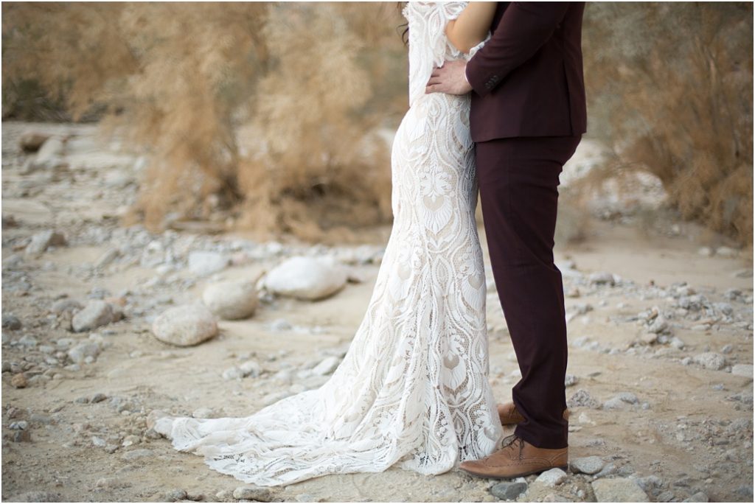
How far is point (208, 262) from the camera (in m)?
5.598
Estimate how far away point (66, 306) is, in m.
4.320
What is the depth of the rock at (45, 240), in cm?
587.1
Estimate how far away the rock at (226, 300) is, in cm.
456.6
